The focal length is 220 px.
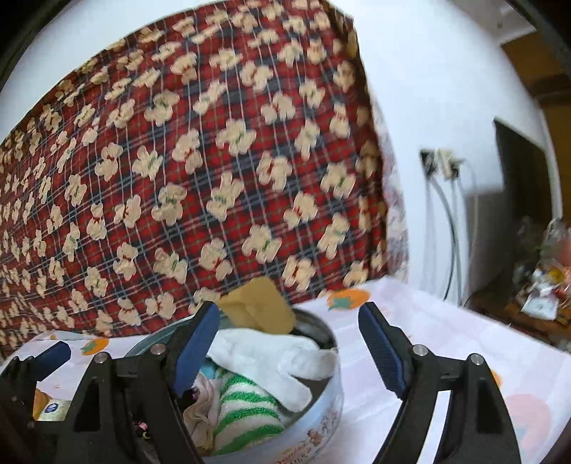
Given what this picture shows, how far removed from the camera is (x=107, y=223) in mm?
329

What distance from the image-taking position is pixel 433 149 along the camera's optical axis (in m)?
0.494

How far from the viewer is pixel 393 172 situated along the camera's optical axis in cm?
40.9

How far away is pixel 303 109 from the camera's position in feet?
1.307

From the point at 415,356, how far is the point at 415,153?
596mm

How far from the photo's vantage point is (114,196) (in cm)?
32.7

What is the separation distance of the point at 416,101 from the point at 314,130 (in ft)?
1.258

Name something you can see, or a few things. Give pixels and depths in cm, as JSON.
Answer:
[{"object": "green-striped cloth", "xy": [246, 403], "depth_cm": 15.0}, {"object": "round metal tin", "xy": [321, 428], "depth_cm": 12.4}, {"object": "white cotton glove", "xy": [278, 361], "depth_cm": 18.8}, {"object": "yellow sponge", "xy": [257, 307], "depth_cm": 23.9}]

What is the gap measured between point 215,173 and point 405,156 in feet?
1.536

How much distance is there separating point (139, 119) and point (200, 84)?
0.145 meters

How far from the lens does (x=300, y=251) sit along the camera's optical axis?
448 millimetres

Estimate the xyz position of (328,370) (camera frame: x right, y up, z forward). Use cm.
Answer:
(3.3, -10.1, 15.6)

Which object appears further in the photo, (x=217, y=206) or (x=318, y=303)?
(x=318, y=303)

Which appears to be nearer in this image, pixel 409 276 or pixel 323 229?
pixel 323 229

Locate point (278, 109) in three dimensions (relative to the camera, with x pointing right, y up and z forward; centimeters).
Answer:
(-1.9, 27.0, 37.3)

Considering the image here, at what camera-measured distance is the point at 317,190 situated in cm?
43.9

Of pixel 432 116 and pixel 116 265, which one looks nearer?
pixel 116 265

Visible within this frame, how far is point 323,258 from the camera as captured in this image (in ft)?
1.510
